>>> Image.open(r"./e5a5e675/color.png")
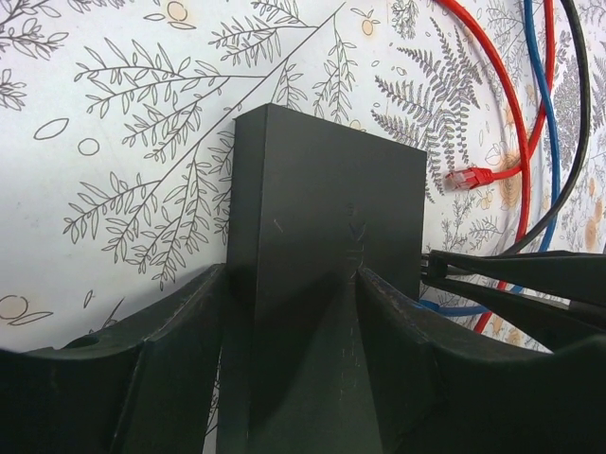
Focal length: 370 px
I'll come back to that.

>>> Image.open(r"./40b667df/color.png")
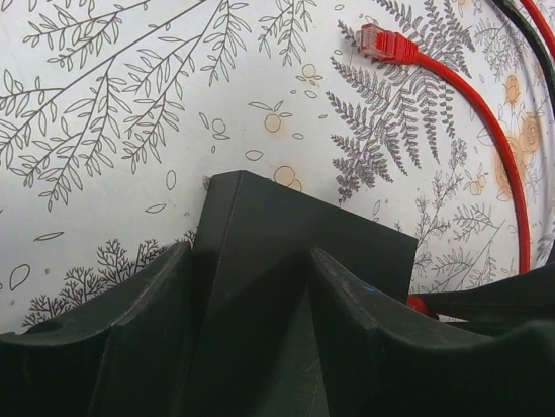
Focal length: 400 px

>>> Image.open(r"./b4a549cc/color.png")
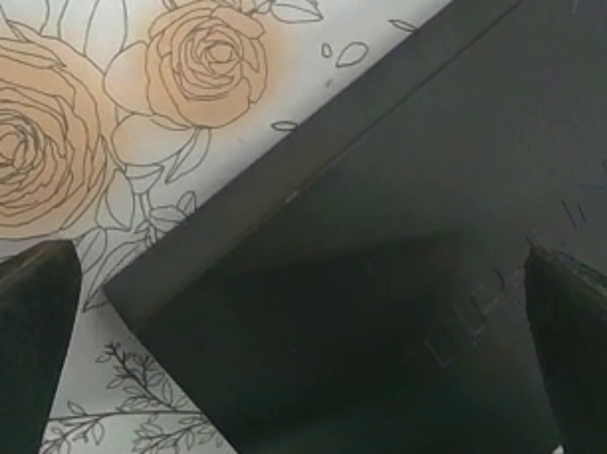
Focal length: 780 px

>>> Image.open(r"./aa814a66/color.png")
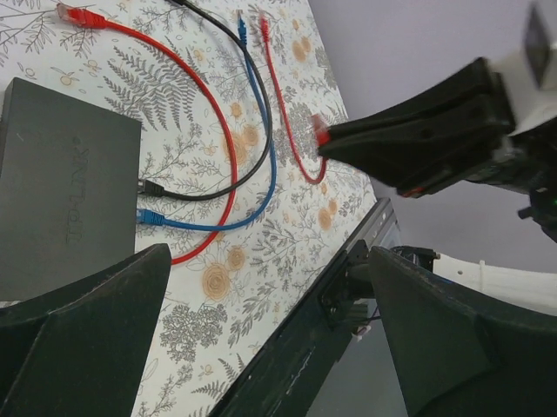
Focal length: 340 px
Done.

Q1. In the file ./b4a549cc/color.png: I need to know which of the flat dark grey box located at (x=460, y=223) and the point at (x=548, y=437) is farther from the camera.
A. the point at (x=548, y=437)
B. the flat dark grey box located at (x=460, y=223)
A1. A.

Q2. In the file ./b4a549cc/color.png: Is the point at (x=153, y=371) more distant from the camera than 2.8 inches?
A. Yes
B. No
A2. A.

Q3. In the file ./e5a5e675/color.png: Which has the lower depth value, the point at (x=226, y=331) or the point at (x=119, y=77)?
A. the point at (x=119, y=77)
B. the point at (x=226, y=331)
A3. A.

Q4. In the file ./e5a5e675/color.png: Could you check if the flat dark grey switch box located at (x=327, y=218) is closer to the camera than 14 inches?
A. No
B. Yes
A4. B.

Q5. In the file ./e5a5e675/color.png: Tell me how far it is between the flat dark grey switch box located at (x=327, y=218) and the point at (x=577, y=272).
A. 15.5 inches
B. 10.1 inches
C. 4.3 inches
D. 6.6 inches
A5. C.

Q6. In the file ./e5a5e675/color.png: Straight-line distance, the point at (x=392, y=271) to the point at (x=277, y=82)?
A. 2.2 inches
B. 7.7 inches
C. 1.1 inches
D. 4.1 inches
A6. D.

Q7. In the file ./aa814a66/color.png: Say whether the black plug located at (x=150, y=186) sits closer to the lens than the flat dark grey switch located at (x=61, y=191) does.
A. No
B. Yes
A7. A.

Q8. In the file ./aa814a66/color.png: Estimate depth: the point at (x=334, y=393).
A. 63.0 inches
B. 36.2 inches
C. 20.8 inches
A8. C.

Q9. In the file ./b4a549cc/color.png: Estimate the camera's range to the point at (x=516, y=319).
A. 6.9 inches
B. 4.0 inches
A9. A.

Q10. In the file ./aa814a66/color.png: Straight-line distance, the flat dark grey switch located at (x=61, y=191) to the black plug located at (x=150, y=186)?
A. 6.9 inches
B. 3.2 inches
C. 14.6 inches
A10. B.

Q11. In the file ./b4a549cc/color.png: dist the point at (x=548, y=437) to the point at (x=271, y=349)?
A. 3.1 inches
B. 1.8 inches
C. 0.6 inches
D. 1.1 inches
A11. A.

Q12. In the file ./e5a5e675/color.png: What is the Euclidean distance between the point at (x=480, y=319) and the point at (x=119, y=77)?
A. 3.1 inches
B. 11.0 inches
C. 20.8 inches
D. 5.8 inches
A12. B.

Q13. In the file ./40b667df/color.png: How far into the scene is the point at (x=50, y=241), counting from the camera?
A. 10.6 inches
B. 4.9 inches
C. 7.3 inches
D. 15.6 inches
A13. B.

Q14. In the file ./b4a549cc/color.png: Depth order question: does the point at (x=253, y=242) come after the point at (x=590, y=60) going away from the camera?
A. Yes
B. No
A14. B.

